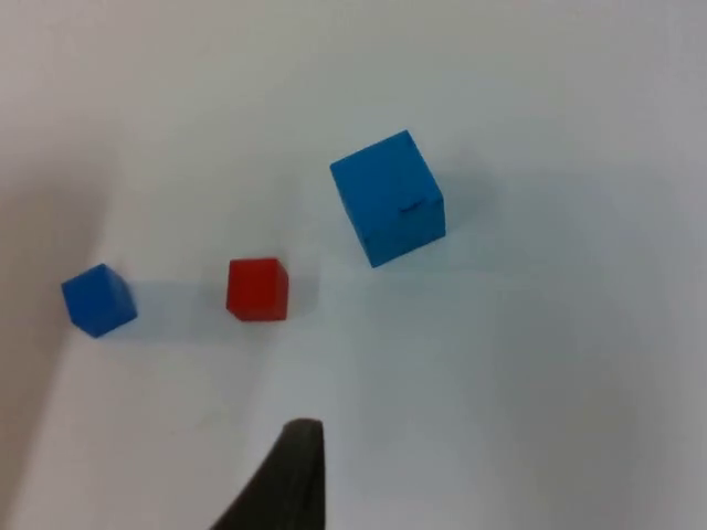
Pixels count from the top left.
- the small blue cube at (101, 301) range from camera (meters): 0.398
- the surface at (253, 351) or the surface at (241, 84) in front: surface at (253, 351)
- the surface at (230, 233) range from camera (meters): 0.435
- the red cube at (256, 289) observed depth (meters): 0.385
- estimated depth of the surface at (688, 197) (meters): 0.396
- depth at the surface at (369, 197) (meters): 0.372
